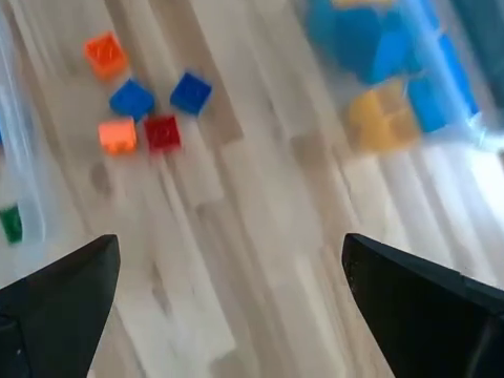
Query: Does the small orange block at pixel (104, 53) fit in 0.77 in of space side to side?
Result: no
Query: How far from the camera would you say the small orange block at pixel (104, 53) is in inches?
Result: It's about 12.9 in away.
